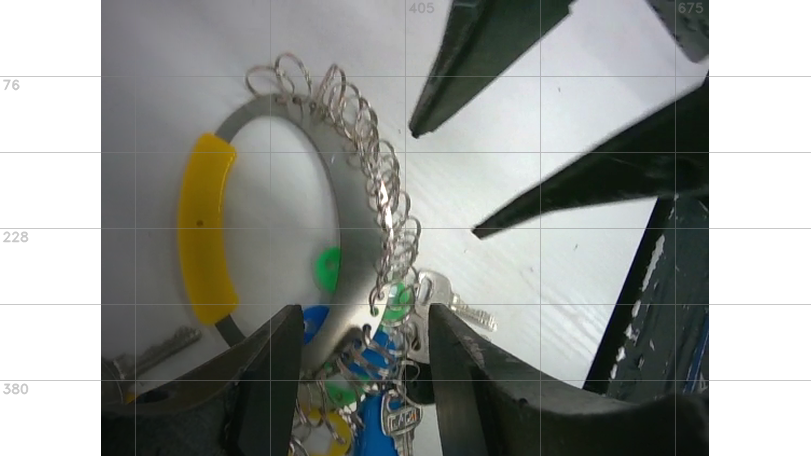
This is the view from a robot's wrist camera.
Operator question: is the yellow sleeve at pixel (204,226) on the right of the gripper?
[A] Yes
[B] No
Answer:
B
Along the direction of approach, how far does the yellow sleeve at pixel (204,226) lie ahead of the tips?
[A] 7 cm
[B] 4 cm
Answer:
B
